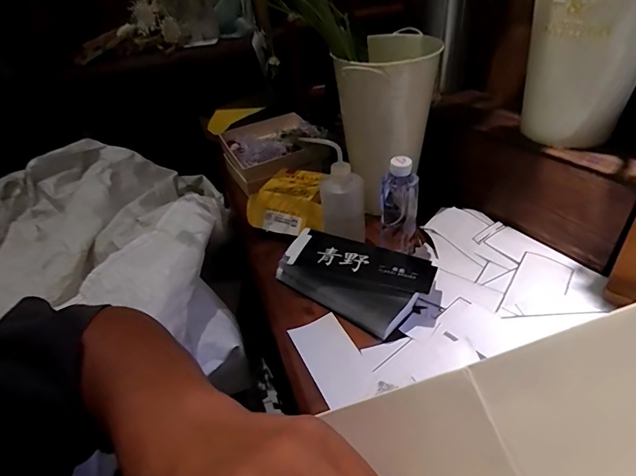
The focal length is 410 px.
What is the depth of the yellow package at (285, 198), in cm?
78.7
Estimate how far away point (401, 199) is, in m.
0.633
